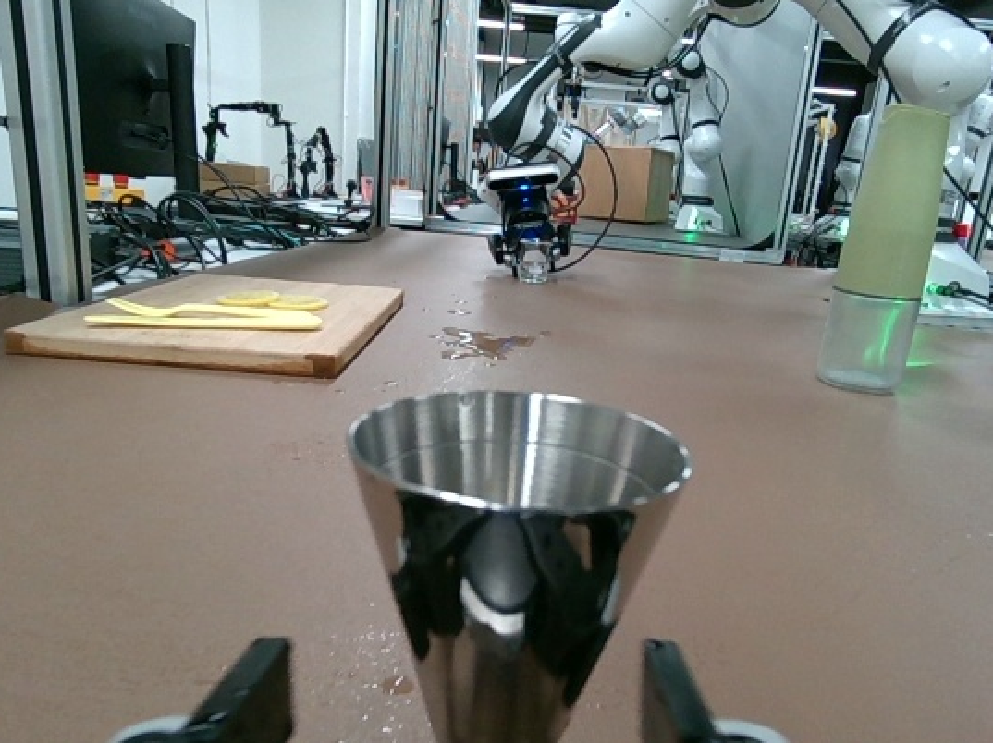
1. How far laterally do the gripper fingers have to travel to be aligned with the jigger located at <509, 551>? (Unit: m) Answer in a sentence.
Centering the tool tip on the jigger located at <509, 551> calls for a sideways translation of 0.010 m to the right.
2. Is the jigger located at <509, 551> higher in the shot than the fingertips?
Yes.
